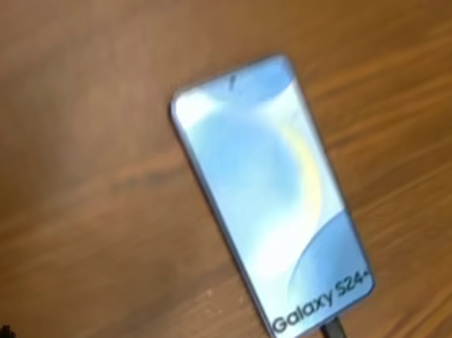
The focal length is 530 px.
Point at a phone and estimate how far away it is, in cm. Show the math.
Position in the image: (243, 121)
Opposite edges: (225, 76), (322, 324)
Size in pixels = sqrt((322 - 225)**2 + (324 - 76)**2) = 266 px
Real size ~ 15.6 cm
Depth = focal length * real size / size in pixels = 530 * 15.6 / 266 = 31.1 cm
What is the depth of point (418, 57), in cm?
34.9
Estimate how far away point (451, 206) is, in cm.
36.5
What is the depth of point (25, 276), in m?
0.265
